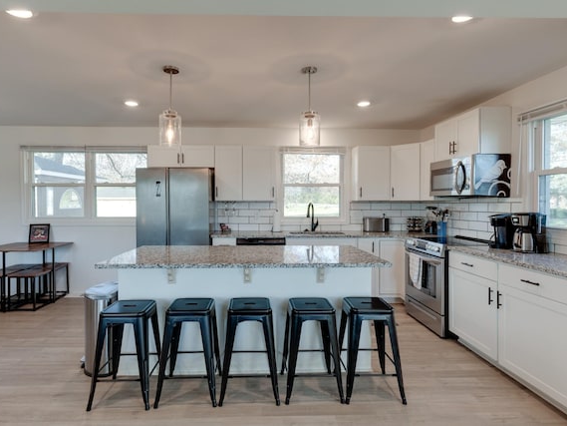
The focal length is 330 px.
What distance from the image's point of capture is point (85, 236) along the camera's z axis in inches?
178

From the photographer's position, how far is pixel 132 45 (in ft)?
7.25

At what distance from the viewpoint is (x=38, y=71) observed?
8.63 feet

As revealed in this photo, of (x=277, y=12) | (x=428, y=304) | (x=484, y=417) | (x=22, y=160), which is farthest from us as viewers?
(x=22, y=160)

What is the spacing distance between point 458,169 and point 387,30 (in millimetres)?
1855

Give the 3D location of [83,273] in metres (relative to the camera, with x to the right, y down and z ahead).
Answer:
(-2.79, 0.84, 4.50)

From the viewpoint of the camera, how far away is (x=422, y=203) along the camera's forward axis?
4861 mm

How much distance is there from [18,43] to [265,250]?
2.25 metres

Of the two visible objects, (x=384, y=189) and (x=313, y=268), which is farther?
(x=384, y=189)

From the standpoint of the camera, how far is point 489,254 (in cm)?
260

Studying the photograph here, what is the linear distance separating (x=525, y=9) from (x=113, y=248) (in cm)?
483

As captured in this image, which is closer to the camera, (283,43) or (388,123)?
(283,43)

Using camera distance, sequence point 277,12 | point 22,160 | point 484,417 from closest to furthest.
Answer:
point 277,12, point 484,417, point 22,160

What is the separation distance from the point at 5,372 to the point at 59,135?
3.21 metres

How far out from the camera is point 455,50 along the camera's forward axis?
93.0 inches

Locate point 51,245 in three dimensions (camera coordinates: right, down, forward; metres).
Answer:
(-2.99, 0.42, 4.15)

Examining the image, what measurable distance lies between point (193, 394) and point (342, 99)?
2.93 m

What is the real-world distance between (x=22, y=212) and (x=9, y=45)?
3.04 meters

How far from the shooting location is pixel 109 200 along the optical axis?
15.1 ft

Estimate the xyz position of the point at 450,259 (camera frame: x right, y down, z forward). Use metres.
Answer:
(1.54, 0.43, 3.09)

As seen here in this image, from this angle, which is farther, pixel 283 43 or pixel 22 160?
pixel 22 160

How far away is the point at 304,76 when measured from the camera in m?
2.78

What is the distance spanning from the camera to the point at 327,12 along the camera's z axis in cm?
145
